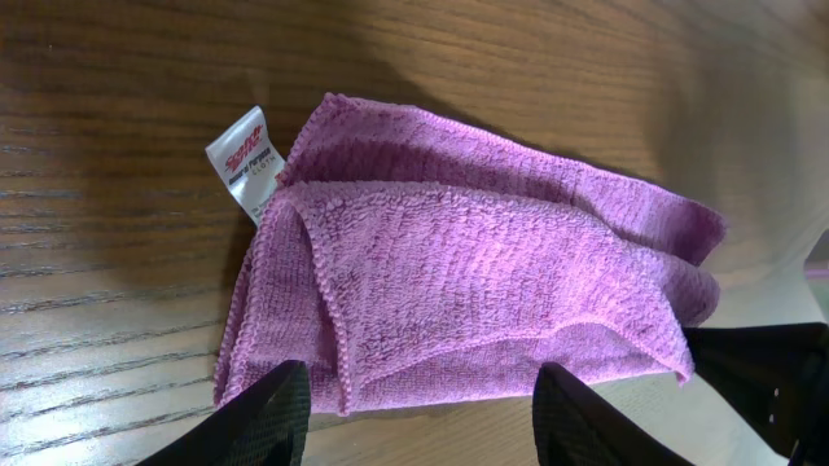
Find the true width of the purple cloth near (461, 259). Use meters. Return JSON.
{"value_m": 0.120}
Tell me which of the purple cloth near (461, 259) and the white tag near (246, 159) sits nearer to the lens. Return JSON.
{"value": "white tag"}
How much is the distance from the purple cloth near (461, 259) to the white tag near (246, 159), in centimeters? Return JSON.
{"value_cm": 8.6}
